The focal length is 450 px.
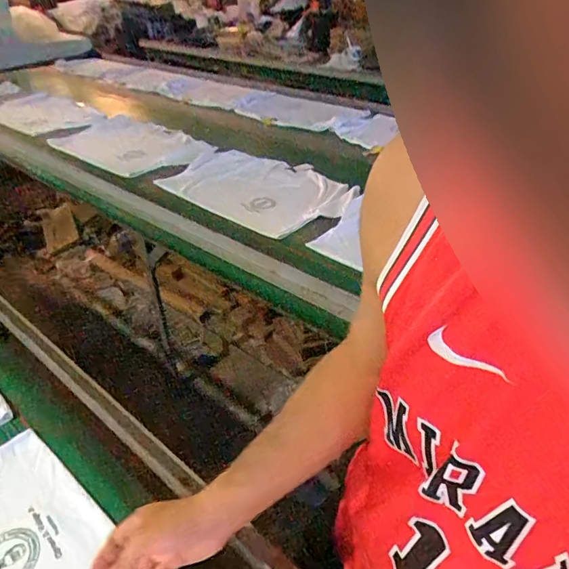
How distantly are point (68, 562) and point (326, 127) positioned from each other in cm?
168.9

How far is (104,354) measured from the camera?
2025 mm

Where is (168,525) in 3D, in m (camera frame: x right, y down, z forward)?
(-0.123, 0.255, 0.475)

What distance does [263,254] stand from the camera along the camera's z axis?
1067 mm

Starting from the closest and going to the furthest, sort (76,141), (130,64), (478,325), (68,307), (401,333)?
(478,325) < (401,333) < (76,141) < (68,307) < (130,64)

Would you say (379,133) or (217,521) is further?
(379,133)

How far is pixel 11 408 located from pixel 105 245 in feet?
6.24

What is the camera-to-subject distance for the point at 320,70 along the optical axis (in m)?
2.62

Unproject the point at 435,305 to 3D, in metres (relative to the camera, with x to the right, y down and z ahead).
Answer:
(0.091, 0.013, 0.269)

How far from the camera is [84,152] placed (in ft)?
5.00

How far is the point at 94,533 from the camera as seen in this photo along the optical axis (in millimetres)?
565

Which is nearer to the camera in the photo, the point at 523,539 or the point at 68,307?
the point at 523,539

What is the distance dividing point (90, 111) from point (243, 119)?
23.74 inches

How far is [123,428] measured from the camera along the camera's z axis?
2.308ft

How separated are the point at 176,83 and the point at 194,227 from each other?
1.42 m

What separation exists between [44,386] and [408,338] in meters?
0.68

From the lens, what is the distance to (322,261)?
40.75 inches

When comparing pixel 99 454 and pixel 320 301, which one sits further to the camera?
pixel 320 301

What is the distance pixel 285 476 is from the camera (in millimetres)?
489

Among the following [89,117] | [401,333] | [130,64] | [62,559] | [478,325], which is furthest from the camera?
[130,64]

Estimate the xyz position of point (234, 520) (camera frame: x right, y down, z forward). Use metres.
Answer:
(-0.055, 0.255, 0.486)

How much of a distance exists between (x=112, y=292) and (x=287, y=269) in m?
1.58

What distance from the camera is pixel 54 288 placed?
2.46 m
